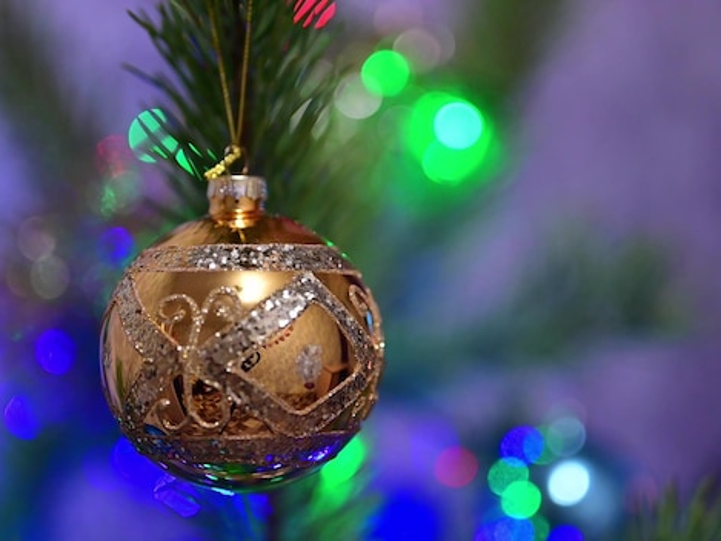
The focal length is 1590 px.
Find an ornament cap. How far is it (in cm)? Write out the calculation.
Location: (237, 200)
Edge pixels: (209, 202), (265, 197)
Span in pixels = √((265 − 209)² + (202 − 197)²) = 56 px
Physical span ≈ 1.5 cm
Distance from the camera = focal length × physical span / span in pixels = 1590 × 1.5 / 56 = 42.6 cm
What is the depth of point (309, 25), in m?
0.45
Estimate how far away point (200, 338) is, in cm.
40.5
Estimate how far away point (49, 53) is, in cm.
62.0
